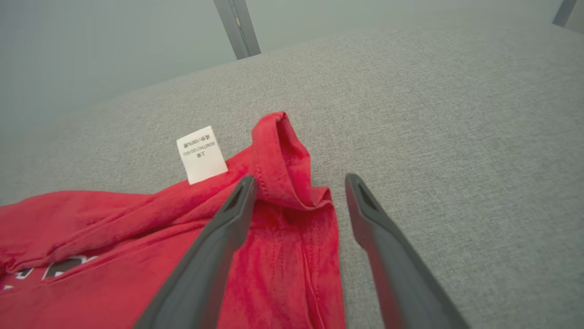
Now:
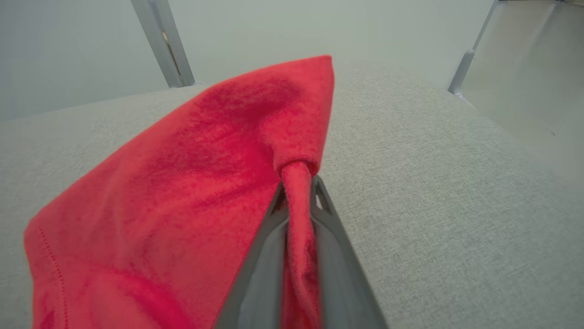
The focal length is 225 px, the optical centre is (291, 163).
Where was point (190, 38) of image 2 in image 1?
[257, 13]
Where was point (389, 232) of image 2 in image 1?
[524, 152]
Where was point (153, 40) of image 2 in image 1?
[225, 20]
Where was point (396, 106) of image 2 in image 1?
[503, 39]
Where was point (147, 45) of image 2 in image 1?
[220, 25]
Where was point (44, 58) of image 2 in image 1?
[136, 47]
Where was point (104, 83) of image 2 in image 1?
[185, 66]
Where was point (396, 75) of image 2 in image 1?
[495, 11]
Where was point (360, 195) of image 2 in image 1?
[481, 119]
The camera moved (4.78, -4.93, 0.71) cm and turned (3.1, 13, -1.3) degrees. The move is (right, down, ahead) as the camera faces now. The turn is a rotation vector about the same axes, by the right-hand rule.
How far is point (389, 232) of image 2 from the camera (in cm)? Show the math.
In image 1: (524, 152)
Lens distortion: too large to triangulate
Depth by eye ≈ 17.5 cm
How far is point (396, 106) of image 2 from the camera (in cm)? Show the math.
In image 1: (503, 39)
Lens distortion: too large to triangulate
Depth by eye ≈ 29.9 cm
